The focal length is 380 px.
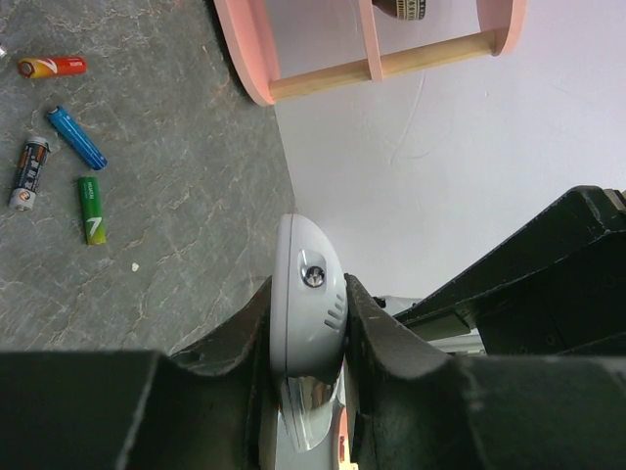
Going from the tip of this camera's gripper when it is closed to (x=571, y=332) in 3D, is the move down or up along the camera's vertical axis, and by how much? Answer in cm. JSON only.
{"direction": "down", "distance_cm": 1.9}

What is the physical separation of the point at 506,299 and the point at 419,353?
0.109 meters

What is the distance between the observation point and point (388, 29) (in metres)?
0.635

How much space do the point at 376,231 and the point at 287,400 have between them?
0.703m

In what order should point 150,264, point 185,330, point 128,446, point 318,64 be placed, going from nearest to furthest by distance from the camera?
point 128,446 < point 150,264 < point 185,330 < point 318,64

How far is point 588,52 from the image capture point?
1.999 ft

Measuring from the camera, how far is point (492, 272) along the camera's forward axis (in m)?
0.155

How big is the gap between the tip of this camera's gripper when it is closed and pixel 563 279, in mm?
100

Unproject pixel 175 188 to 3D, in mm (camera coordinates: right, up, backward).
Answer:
(-130, 43, -346)

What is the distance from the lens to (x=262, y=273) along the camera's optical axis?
20.45 inches

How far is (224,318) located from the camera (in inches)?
15.78

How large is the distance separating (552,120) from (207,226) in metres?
0.612

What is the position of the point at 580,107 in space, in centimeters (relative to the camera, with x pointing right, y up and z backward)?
(44.3, 21.8, -64.3)

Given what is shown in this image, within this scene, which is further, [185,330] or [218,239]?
[218,239]

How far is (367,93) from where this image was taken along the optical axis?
26.79 inches

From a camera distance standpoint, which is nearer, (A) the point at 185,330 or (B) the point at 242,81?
(A) the point at 185,330

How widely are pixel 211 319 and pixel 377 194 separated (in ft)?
1.532

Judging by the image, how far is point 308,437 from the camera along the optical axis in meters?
0.112

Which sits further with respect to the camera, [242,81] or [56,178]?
[242,81]

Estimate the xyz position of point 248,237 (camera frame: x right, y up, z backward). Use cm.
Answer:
(-9.0, -0.2, -49.4)

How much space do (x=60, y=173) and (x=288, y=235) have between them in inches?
7.85

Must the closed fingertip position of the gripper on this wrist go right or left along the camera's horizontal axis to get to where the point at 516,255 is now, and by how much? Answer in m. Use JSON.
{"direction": "right", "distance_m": 0.081}

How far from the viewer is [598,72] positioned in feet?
2.028

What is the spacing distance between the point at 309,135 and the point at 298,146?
0.029m

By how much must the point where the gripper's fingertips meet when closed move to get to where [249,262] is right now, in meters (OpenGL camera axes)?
(-0.085, -0.015, -0.334)

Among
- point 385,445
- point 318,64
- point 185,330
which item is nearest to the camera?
point 385,445

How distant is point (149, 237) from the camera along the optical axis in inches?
11.85
